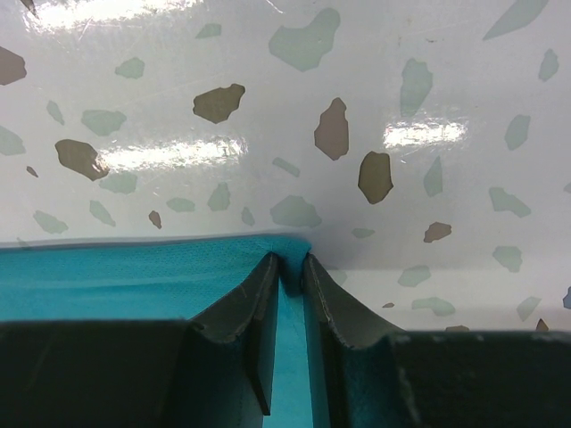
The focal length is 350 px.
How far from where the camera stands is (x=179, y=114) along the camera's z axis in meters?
0.12

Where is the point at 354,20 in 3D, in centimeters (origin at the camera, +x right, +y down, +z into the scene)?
(1.8, -5.8, 10.1)

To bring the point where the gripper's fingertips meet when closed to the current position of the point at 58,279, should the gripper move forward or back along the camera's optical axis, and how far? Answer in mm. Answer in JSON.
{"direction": "forward", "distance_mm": 21}

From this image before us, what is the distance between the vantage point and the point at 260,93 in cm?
11.5

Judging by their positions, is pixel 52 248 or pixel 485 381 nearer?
pixel 485 381

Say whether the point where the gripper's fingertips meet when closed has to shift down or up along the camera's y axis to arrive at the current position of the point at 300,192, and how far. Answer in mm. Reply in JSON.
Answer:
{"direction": "up", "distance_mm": 28}

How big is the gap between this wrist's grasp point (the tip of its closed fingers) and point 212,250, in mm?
33

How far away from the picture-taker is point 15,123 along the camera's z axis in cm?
13.1

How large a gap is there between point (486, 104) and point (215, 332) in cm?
10.4

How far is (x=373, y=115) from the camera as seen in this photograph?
115 mm

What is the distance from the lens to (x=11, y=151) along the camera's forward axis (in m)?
0.14

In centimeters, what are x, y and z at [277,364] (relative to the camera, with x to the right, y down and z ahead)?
(-0.8, 7.8, 18.9)

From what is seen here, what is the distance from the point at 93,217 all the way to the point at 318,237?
98mm

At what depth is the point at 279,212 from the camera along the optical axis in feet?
0.46

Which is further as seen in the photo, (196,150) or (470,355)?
(196,150)

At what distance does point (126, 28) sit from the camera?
0.357ft

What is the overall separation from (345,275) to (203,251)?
62 mm

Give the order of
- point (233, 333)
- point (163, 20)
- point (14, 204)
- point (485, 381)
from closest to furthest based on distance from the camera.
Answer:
point (485, 381), point (233, 333), point (163, 20), point (14, 204)

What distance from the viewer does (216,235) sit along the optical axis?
149 mm

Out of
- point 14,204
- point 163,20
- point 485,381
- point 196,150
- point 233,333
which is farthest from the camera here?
point 14,204

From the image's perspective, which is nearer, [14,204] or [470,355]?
[470,355]

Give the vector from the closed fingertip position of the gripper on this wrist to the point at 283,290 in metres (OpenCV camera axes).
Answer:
(-0.003, 0.014, 0.010)

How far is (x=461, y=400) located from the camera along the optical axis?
0.03 meters

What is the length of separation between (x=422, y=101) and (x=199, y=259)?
10.9cm

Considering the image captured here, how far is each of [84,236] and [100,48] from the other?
8.4cm

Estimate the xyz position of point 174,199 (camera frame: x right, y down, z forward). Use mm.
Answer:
(-48, -8, 141)

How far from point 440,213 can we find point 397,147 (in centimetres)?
3.2
